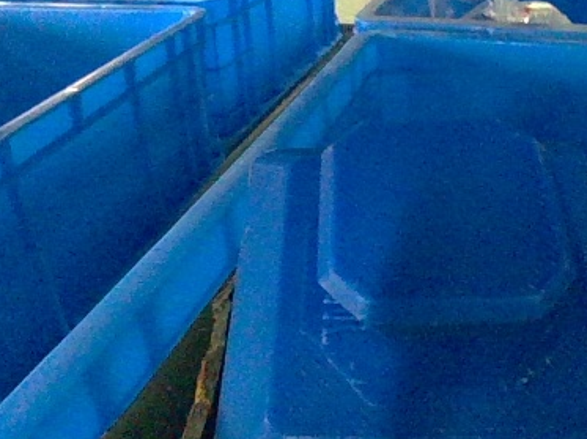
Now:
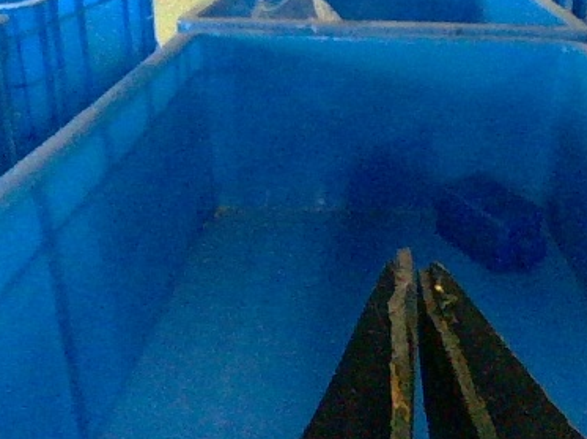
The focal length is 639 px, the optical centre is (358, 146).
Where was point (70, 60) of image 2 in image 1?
[257, 43]
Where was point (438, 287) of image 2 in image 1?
on the gripper
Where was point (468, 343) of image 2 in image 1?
on the gripper
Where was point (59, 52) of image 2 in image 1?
[248, 36]
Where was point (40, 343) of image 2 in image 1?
hidden
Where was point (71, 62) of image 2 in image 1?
[259, 44]
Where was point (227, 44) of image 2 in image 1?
[403, 45]
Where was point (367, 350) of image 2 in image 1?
on the gripper
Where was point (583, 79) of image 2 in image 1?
out of view
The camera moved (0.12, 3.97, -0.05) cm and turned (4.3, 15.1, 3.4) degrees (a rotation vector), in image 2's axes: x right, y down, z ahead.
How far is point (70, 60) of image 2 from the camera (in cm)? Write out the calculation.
In image 1: (257, 43)
Lens distortion: small
With the camera's turn undone = (257, 43) rotated by (-4.3, -15.1, -3.4) degrees = (69, 97)
Disparity in y = 97 - 60 = 37 px
Pixels from centre = 97 - 146 = -49 px
Depth = (focal length · move down - pixels from centre · move ahead) / disparity = (639 · 3.97 - (-49) · (-0.05)) / 37 = (2536.83 - 2.45) / 37 = 2534.38 / 37 = 68.5 cm
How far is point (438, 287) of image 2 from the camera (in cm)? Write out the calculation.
In image 1: it moves with the camera, so can't triangulate
Depth by eye ≈ 9.3 cm
